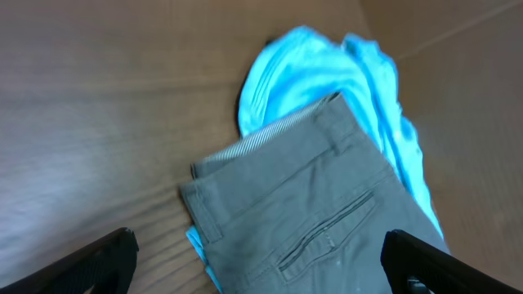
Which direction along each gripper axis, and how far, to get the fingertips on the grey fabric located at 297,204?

Right 0.035 m / down 0.083 m / forward 0.133 m

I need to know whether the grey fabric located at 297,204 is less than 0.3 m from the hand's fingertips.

Yes

